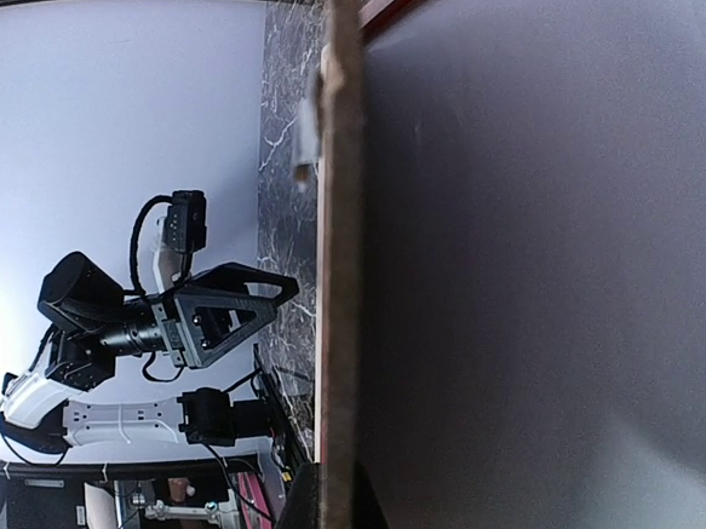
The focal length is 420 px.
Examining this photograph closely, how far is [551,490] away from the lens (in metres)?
0.14

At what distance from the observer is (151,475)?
0.77m

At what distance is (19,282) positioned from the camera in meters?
0.62

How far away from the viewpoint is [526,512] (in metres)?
0.15

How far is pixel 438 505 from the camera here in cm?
21.2

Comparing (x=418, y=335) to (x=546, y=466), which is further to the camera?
(x=418, y=335)

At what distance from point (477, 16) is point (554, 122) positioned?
7.4cm

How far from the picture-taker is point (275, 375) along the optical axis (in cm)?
63.2

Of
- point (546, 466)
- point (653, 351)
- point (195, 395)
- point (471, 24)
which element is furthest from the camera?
point (195, 395)

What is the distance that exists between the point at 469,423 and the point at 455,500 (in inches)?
1.95

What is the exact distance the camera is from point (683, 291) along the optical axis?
94 millimetres

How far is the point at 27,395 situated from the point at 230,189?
19.98 inches

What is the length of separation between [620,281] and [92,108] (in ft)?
2.71

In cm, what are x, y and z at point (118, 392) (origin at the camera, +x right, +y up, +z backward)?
(-47.3, -26.1, -71.9)

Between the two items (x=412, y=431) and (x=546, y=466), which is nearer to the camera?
(x=546, y=466)

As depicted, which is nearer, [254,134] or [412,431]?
[412,431]

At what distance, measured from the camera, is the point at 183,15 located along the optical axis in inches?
26.09

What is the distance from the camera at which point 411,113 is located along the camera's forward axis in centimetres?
23.4

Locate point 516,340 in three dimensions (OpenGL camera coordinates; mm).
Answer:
(69, -32, -163)

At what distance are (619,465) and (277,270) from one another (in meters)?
0.52

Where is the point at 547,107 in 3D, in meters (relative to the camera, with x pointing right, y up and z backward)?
(0.075, 0.060, -0.140)

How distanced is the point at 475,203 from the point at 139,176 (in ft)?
2.26

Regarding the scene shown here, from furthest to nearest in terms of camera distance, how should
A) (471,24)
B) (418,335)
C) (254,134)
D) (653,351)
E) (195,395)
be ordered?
(254,134) > (195,395) > (418,335) > (471,24) > (653,351)
